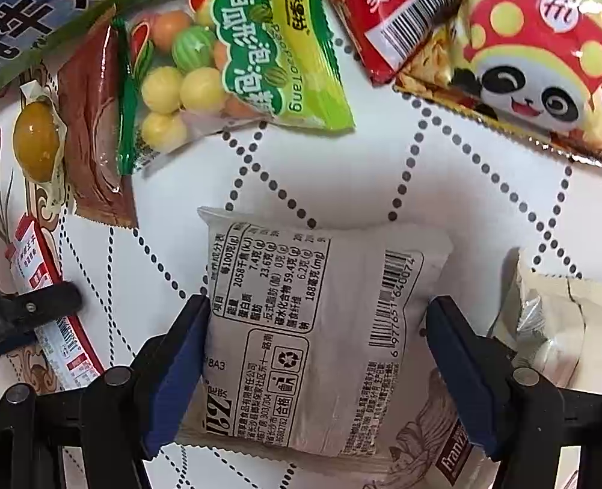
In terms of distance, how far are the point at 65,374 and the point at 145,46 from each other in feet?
0.62

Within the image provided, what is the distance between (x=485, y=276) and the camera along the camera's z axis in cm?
11.0

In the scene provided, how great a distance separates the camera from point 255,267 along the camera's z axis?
108 mm

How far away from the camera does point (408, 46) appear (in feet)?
0.34

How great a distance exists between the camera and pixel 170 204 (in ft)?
0.48

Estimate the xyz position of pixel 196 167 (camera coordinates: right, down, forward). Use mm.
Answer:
(-42, -30, 142)

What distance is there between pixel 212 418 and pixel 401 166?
0.10 metres

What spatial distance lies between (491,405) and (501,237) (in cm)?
6.1

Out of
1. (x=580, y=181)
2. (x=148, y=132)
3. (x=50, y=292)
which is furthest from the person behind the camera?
(x=50, y=292)

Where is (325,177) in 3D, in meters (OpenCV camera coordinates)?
(0.008, -0.023, 0.126)

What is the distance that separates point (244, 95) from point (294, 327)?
75mm

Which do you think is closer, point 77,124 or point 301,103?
point 301,103

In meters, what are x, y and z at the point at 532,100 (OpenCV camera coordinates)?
(0.067, -0.040, 0.086)

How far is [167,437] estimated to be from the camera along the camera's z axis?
72 mm

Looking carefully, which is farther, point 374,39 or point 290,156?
point 290,156

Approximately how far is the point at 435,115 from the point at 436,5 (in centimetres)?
3.8

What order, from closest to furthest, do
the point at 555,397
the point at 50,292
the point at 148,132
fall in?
1. the point at 555,397
2. the point at 148,132
3. the point at 50,292

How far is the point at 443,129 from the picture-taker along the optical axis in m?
0.11

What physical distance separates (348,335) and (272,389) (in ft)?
0.10

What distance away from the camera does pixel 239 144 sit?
135 millimetres

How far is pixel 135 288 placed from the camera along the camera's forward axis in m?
0.16

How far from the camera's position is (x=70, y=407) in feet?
0.22

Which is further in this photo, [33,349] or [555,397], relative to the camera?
[33,349]
